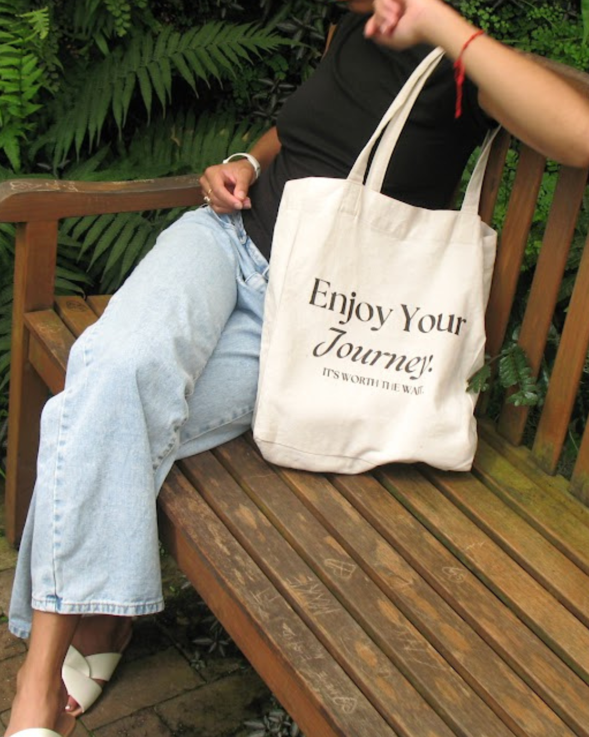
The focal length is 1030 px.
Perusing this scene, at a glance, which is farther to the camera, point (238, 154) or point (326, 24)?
point (326, 24)

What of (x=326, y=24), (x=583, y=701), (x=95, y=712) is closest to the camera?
(x=583, y=701)

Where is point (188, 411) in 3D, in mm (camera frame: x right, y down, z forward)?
(-223, 90, 2174)

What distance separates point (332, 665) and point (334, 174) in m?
1.11

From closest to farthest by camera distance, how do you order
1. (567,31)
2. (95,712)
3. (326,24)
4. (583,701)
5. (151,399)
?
(583,701)
(151,399)
(95,712)
(567,31)
(326,24)

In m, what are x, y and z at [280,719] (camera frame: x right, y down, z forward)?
(-0.03, 0.84, 2.48)

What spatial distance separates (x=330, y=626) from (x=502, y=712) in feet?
1.07

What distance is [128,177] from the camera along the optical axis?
335cm

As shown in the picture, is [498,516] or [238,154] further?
[238,154]

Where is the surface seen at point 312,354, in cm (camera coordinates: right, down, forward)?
(4, -3, 216)

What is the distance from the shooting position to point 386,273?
216 cm

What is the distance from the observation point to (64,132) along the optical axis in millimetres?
3375

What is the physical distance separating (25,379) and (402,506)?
1.16 metres

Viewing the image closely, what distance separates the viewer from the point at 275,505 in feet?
6.98

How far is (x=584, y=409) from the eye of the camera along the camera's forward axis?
2719 mm

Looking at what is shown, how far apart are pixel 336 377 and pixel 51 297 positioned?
3.13 ft

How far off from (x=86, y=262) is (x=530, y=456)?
1.79 m

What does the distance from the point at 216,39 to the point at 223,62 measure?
0.13 meters

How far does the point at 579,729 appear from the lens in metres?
1.71

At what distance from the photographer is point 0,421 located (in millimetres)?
3430

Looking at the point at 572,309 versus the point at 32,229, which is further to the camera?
the point at 32,229

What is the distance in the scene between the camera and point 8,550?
9.86 feet

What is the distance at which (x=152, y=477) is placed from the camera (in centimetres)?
210
